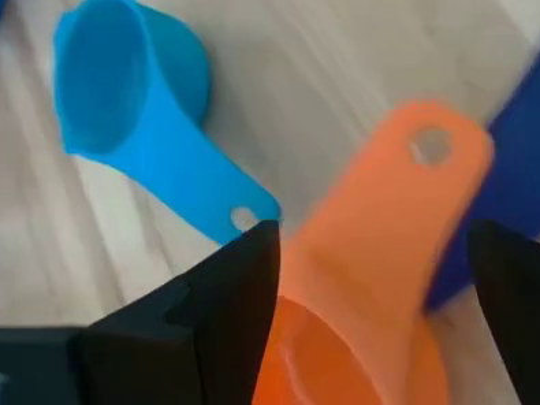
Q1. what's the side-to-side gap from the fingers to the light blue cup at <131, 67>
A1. 11.0 centimeters left

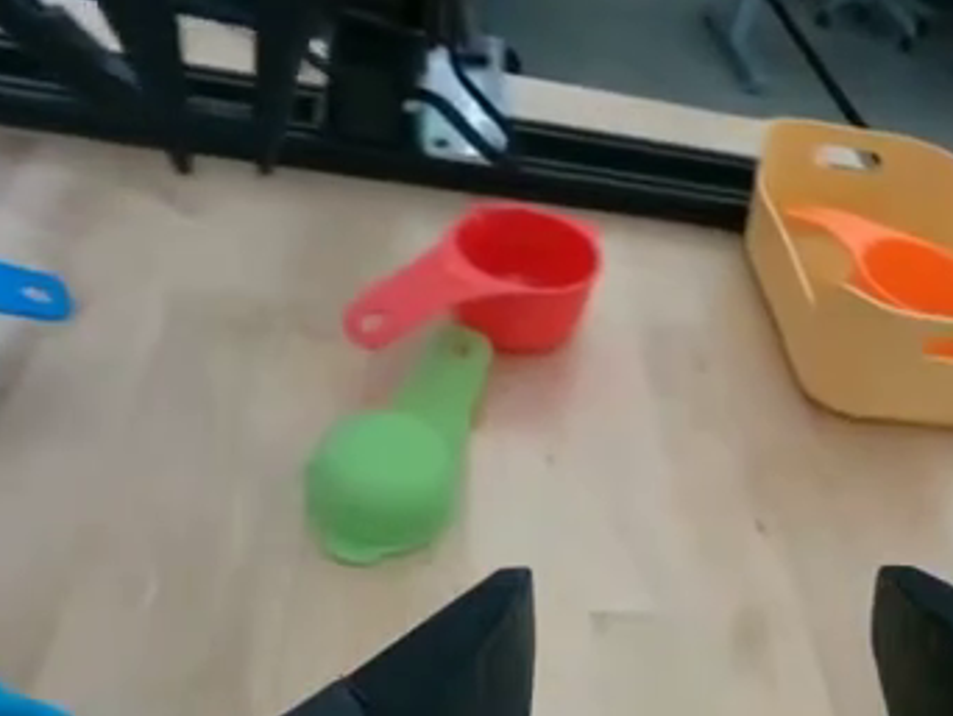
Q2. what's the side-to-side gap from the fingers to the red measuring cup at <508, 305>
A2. 6.1 centimeters left

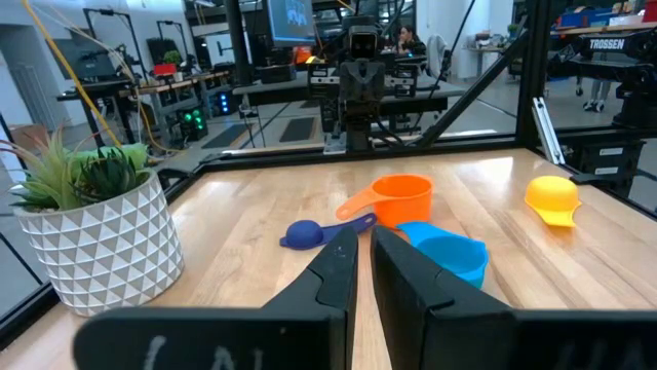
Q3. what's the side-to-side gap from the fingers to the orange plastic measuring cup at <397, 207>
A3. 7.5 centimeters right

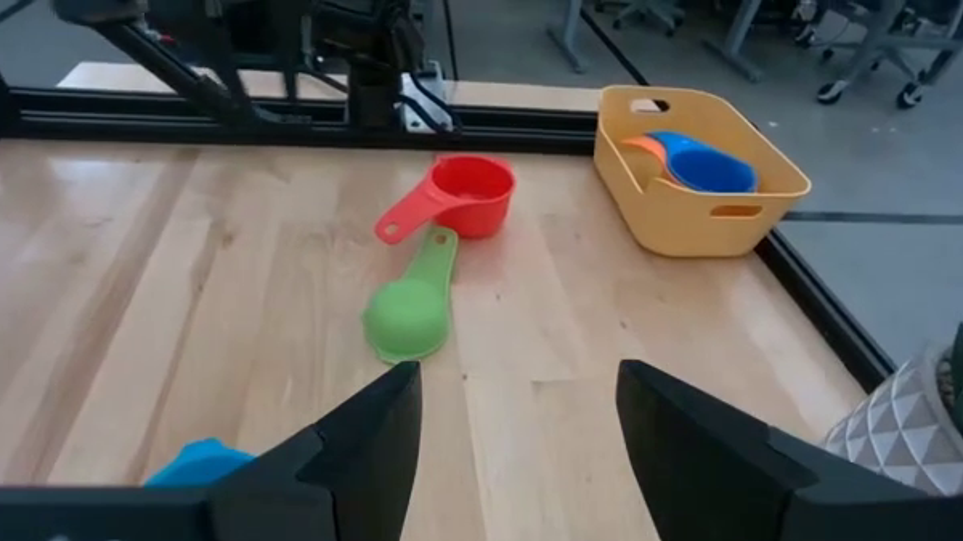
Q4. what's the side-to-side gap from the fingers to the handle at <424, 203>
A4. 4.6 centimeters left

